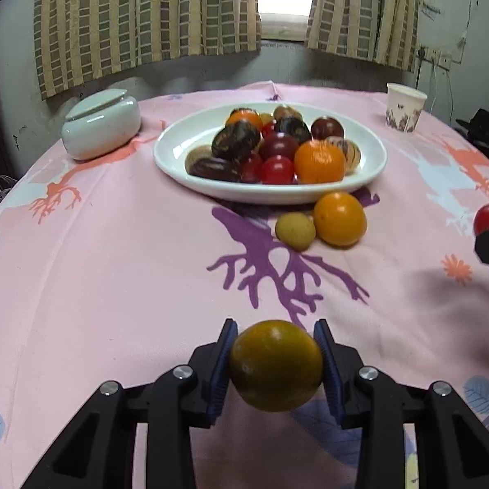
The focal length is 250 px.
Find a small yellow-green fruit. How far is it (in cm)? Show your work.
Location: (295, 231)
Opposite edges: (278, 218), (314, 239)
Size in pixels = sqrt((314 - 278)^2 + (239 - 218)^2) = 42 px
Physical size: about 2.9 cm
Distance from the camera = focal length * physical size / size in pixels = 250 * 2.9 / 42 = 17.3 cm
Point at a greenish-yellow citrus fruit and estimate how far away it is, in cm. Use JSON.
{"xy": [276, 366], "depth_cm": 8.2}
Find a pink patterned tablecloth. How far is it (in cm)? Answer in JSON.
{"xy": [111, 267], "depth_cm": 16.1}
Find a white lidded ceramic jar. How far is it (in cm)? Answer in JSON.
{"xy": [100, 123], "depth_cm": 25.2}
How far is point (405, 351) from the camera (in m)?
0.132
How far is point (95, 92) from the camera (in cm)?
66.4
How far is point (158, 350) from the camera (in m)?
0.128
